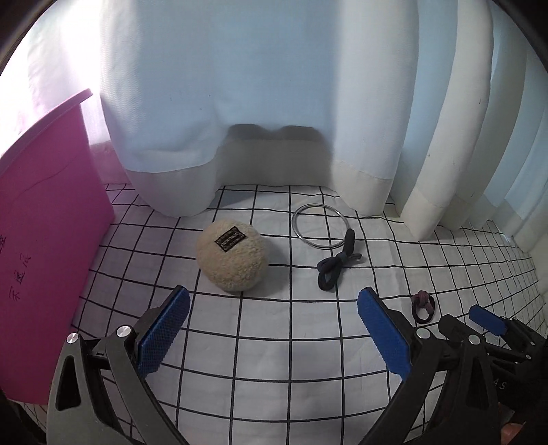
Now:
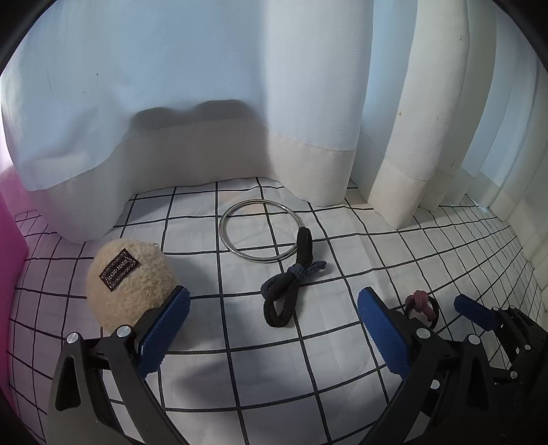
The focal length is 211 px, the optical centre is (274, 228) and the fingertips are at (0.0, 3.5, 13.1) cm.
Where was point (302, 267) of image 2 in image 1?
[345, 255]
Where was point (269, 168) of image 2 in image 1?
[330, 181]
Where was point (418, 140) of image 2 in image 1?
[439, 178]
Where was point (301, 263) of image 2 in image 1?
[346, 252]
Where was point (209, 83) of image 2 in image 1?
[292, 112]
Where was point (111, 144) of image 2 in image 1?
[215, 147]
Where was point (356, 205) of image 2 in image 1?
[391, 217]
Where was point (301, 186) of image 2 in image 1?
[352, 199]
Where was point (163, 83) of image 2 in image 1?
[257, 106]
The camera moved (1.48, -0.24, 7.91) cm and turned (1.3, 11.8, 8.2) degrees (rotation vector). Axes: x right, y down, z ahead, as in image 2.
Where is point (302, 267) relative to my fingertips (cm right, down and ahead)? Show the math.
Match in image 1: (345, 255)
Lens distortion: too large to triangulate
Depth by eye ≈ 14.5 cm
Right of the camera = (x − centre x) × depth / focal length = (302 − 274) × 14.5 / 211 = 1.9 cm
Down from the camera = (y − centre y) × depth / focal length = (267 − 228) × 14.5 / 211 = 2.7 cm
From the fingertips = (right, down, depth) − fingertips = (1.9, 2.7, 14.5) − (0.0, 3.5, 13.1) = (1.9, -0.8, 1.4) cm
Between the fingers? no
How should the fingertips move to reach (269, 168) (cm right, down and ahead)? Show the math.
Match in image 1: (330, 181)
Lens distortion: too large to triangulate
Depth by eye ≈ 22.5 cm
Right of the camera ≈ -0.5 cm
Down from the camera ≈ -6.7 cm
From the fingertips = (right, down, depth) − fingertips = (-0.5, -6.7, 22.5) − (0.0, 3.5, 13.1) = (-0.5, -10.2, 9.4) cm
Between the fingers? no
